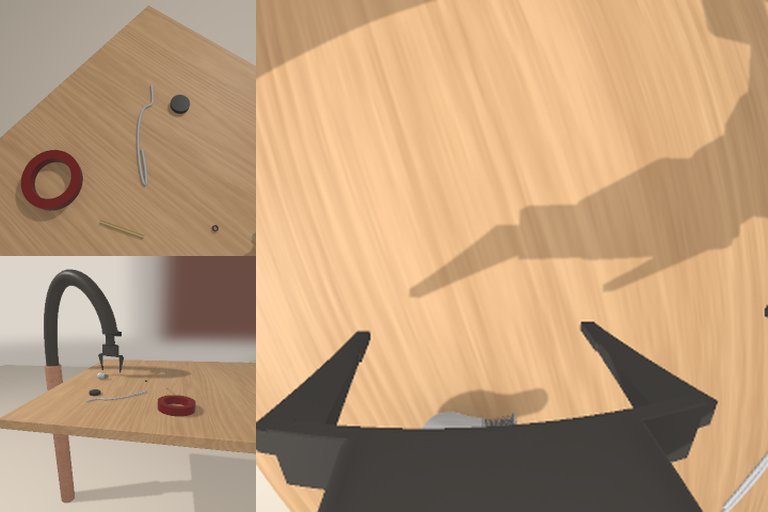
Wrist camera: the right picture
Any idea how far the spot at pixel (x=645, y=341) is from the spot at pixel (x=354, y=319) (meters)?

Approx. 0.156 meters

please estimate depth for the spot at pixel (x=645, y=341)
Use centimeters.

Approx. 20.7 centimeters

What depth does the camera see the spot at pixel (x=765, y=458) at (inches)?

Approx. 10.0 inches

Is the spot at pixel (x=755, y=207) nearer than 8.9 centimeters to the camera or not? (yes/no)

No

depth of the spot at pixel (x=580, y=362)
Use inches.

Approx. 8.1 inches

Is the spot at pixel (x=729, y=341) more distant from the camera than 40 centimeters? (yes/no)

No

